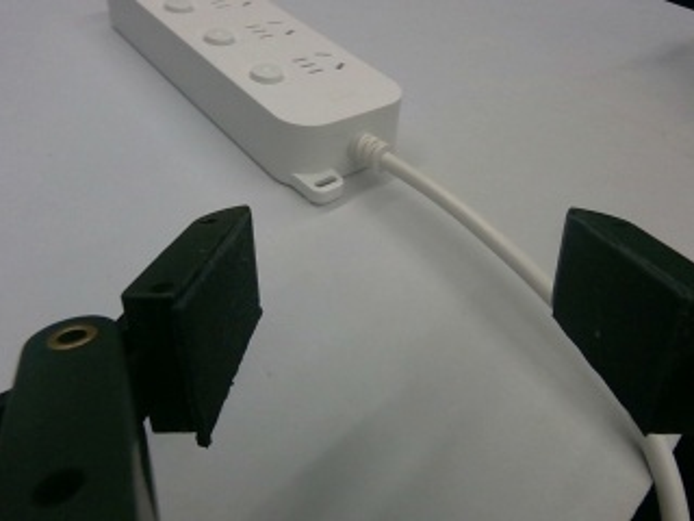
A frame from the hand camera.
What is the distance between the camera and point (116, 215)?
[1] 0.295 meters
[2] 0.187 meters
2
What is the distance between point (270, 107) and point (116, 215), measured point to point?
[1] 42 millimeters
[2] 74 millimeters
2
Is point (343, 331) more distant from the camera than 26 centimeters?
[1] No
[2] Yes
1
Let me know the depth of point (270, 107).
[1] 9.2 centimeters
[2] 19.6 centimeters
2
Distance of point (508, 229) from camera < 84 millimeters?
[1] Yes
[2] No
2
